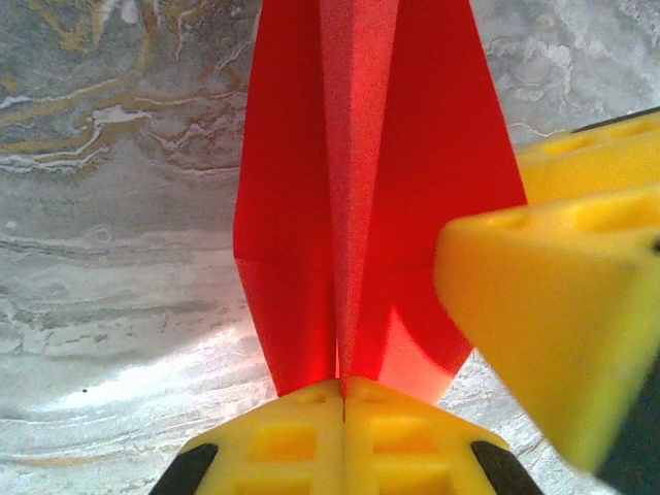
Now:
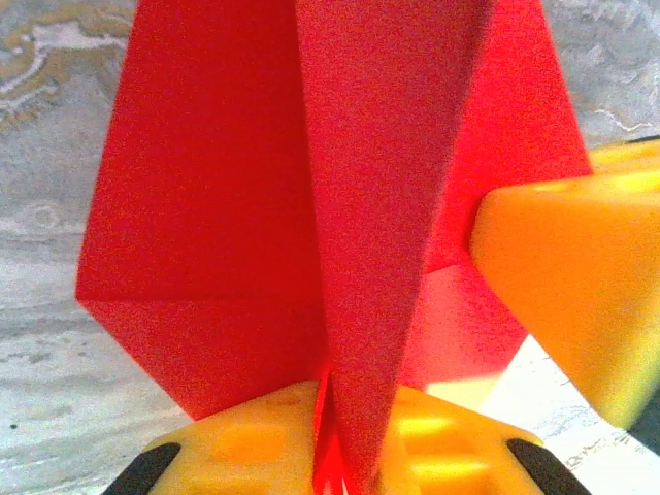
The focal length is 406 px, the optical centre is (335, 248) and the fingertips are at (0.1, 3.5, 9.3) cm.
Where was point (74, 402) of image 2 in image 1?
[127, 372]
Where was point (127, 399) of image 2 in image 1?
[164, 370]
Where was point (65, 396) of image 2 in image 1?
[120, 367]
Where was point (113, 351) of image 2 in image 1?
[153, 331]
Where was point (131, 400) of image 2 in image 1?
[166, 371]
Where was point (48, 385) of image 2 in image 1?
[107, 358]
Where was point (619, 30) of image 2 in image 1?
[521, 61]
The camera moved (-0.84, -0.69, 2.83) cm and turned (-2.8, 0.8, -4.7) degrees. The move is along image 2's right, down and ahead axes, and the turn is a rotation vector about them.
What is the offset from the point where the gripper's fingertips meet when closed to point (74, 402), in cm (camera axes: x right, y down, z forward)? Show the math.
Match in image 1: (127, 372)
Lens distortion: small
With the camera's turn undone = (127, 372) rotated by (2.8, -0.8, 4.7) degrees = (114, 334)
Parallax in y = 334 − 402 = -68 px
Pixels from centre = 334 − 248 = 86 px
Depth = (focal length × move down − pixels from centre × move ahead) / parallax = (406 × (-0.69) − 86 × 2.83) / (-68) = (-280.14 − 243.38) / (-68) = -523.52 / (-68) = 7.7 cm
Right of the camera = (x − centre x) × depth / focal length = (74 − 335) × 7.7 / 406 = -5.0 cm
Down from the camera = (y − centre y) × depth / focal length = (402 − 248) × 7.7 / 406 = 2.9 cm
From the fingertips = (right, down, depth) − fingertips = (-5.0, 2.9, 7.7) − (0.1, 3.5, 9.3) = (-5.1, -0.6, -1.6) cm
Would the fingertips close on that exact spot? no
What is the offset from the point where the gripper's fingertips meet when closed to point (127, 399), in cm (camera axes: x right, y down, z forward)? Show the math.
Match in image 1: (164, 370)
Lens distortion: small
With the camera's turn undone = (164, 370) rotated by (2.8, -0.8, 4.7) degrees = (151, 335)
Parallax in y = 335 − 399 = -64 px
Pixels from centre = 335 − 248 = 87 px
Depth = (focal length × move down − pixels from centre × move ahead) / parallax = (406 × (-0.69) − 87 × 2.83) / (-64) = (-280.14 − 246.21) / (-64) = -526.35 / (-64) = 8.2 cm
Right of the camera = (x − centre x) × depth / focal length = (127 − 335) × 8.2 / 406 = -4.2 cm
Down from the camera = (y − centre y) × depth / focal length = (399 − 248) × 8.2 / 406 = 3.0 cm
From the fingertips = (right, down, depth) − fingertips = (-4.2, 3.0, 8.2) − (0.1, 3.5, 9.3) = (-4.3, -0.5, -1.1) cm
Would the fingertips close on that exact spot? maybe
